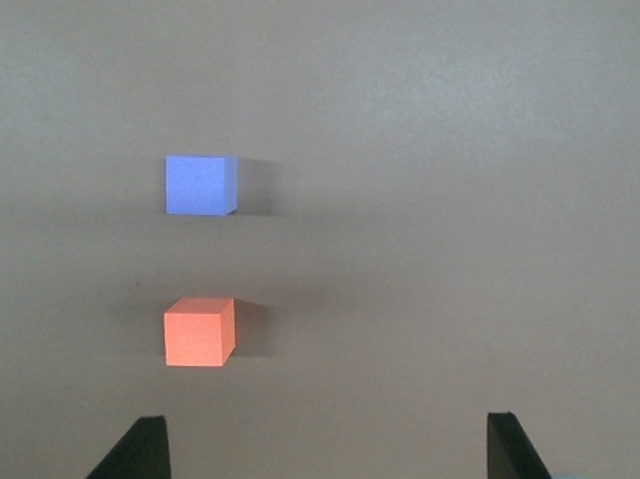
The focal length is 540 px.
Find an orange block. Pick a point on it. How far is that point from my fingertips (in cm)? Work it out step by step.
Where the fingertips would meet: pixel (328, 423), depth ≈ 16.4 cm
Orange block: pixel (200, 323), depth ≈ 58.0 cm
Ahead = object depth − fingertip depth = 58.0 − 16.4 = 41.6 cm
Right of the fingertips ≈ -16.5 cm
Down from the fingertips ≈ 4.4 cm
Total distance = √(ahead² + right² + down²) = √(41.6² + (-16.5)² + 4.4²) = 45.0 cm
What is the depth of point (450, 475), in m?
0.67
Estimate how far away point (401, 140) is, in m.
0.60
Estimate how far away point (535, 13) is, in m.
0.58
